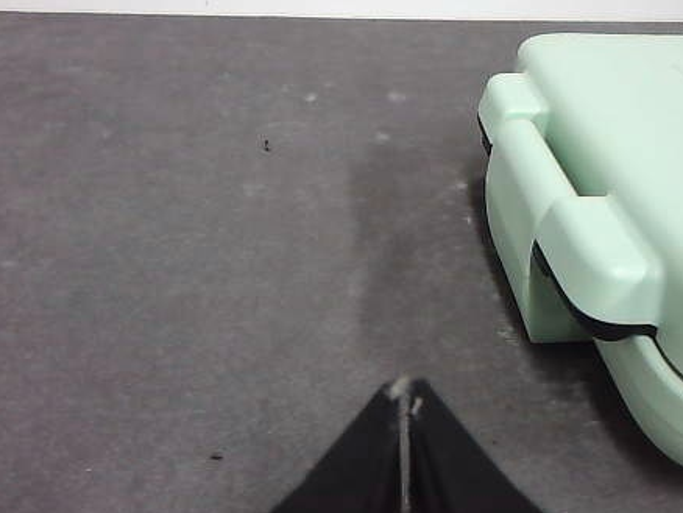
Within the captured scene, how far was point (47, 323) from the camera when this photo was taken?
1.063 feet

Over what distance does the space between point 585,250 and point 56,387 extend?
0.21m

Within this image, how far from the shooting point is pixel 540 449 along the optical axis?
0.26 metres

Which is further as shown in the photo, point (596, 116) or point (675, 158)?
point (596, 116)

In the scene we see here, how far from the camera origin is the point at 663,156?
0.842 feet

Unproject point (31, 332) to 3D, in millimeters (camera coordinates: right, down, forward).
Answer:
(-132, 32, 319)

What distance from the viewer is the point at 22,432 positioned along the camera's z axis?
0.900 ft

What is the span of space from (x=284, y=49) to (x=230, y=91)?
10.3 cm

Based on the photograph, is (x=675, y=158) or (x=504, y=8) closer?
(x=675, y=158)

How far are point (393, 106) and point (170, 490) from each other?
342 millimetres

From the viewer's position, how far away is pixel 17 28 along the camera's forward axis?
0.66 metres

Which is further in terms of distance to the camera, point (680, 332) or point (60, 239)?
point (60, 239)

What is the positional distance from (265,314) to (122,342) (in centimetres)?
6.1

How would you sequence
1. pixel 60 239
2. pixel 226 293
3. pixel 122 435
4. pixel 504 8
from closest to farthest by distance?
pixel 122 435, pixel 226 293, pixel 60 239, pixel 504 8

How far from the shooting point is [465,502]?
8.2cm

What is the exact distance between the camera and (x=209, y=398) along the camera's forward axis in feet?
0.94

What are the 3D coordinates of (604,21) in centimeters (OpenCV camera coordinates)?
(26.9, -24.2, 70.2)

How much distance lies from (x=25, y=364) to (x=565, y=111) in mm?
250

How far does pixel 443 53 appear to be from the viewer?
61.3 centimetres

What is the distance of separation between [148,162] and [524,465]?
0.975 feet

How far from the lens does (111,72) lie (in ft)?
1.88

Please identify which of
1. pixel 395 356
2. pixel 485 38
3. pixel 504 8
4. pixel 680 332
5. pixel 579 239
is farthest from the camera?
pixel 504 8

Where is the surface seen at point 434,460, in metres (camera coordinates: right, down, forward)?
(0.012, 0.026, 0.092)
